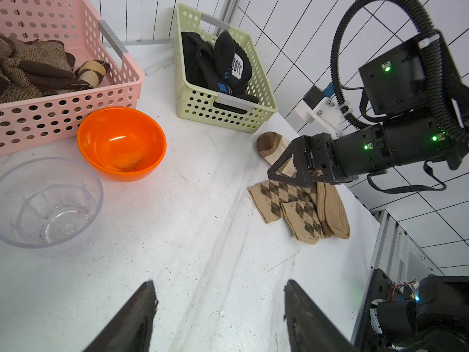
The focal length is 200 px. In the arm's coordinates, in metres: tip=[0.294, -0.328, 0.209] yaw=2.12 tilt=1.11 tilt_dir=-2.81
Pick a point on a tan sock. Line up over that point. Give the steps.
Tan sock: at (333, 216)
Where the gripper would land: (151, 307)
Error right in the image ~ 0.353 m
Error up in the image ~ 0.158 m
Image right, in the arm's axes = (cos(yaw), sin(yaw)) = (cos(2.12), sin(2.12)) = (-0.522, 0.853)
Image up, in the arm's axes = (-sin(yaw), cos(yaw)) = (-0.853, -0.522)
Move = error right * image right + error up * image up = 0.353 * (-0.522, 0.853) + 0.158 * (-0.853, -0.522) = (-0.319, 0.219) m
Target = tip + move = (0.294, -0.328) + (-0.319, 0.219) = (-0.025, -0.109) m
Distance to move = sqrt((-0.319)**2 + 0.219**2) = 0.387 m
Lined up before moving (within 0.02 m)? 0.387 >= 0.02, so no
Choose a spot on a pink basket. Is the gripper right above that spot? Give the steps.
Pink basket: at (2, 132)
Where the gripper would land: (151, 307)
Error right in the image ~ -0.203 m
Error up in the image ~ 0.159 m
Image right, in the arm's axes = (cos(yaw), sin(yaw)) = (cos(2.12), sin(2.12)) = (-0.522, 0.853)
Image up, in the arm's axes = (-sin(yaw), cos(yaw)) = (-0.853, -0.522)
Move = error right * image right + error up * image up = -0.203 * (-0.522, 0.853) + 0.159 * (-0.853, -0.522) = (-0.030, -0.256) m
Target = tip + move = (0.294, -0.328) + (-0.030, -0.256) = (0.264, -0.584) m
Distance to move = sqrt((-0.030)**2 + (-0.256)**2) = 0.258 m
Lined up (within 0.02 m)? 0.258 >= 0.02, so no
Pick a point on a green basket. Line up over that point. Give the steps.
Green basket: at (196, 98)
Where the gripper would land: (151, 307)
Error right in the image ~ 0.022 m
Error up in the image ~ 0.309 m
Image right, in the arm's axes = (cos(yaw), sin(yaw)) = (cos(2.12), sin(2.12)) = (-0.522, 0.853)
Image up, in the arm's axes = (-sin(yaw), cos(yaw)) = (-0.853, -0.522)
Move = error right * image right + error up * image up = 0.022 * (-0.522, 0.853) + 0.309 * (-0.853, -0.522) = (-0.275, -0.143) m
Target = tip + move = (0.294, -0.328) + (-0.275, -0.143) = (0.019, -0.471) m
Distance to move = sqrt((-0.275)**2 + (-0.143)**2) = 0.310 m
Lined up before moving (within 0.02 m)? 0.310 >= 0.02, so no
